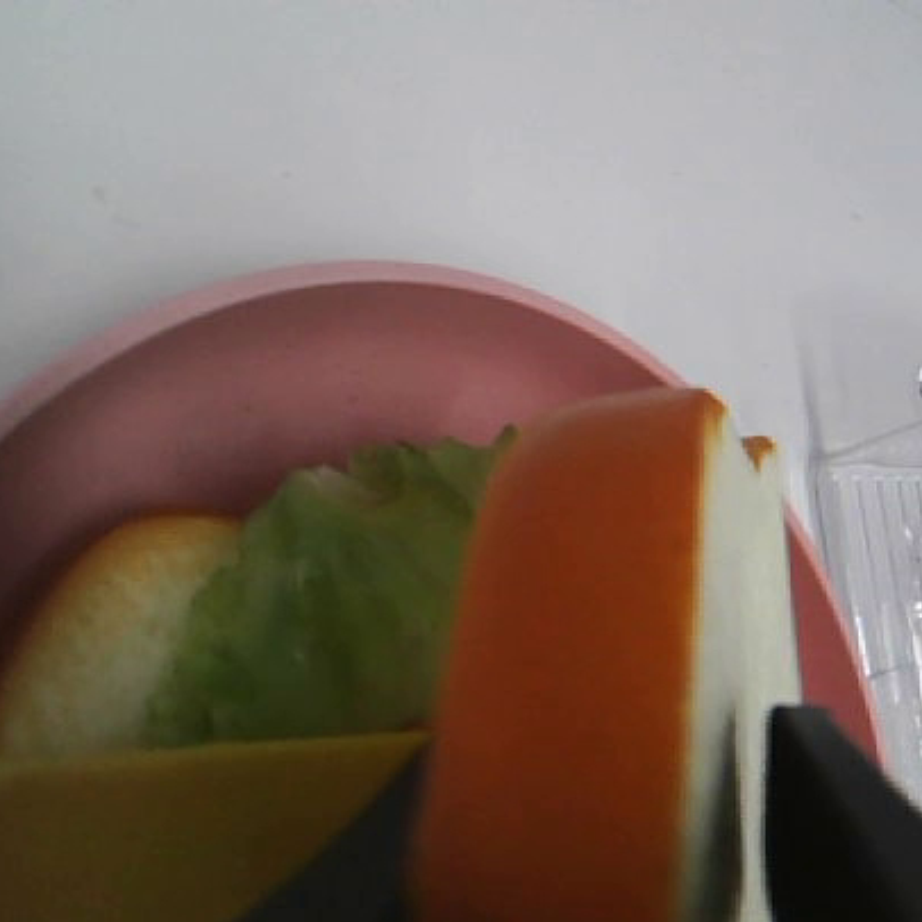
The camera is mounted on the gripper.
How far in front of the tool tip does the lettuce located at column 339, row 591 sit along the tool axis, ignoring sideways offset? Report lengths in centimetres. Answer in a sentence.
The axial distance from the jaws to the lettuce located at column 339, row 591 is 3.6 cm.
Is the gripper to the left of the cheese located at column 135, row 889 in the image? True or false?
false
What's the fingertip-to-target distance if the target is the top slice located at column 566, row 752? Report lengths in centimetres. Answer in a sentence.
Distance from the claw tips to the top slice located at column 566, row 752 is estimated at 4.2 cm.
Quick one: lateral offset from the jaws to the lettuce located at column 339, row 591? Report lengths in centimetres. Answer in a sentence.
The left/right gap between the gripper fingers and the lettuce located at column 339, row 591 measures 3.8 cm left.
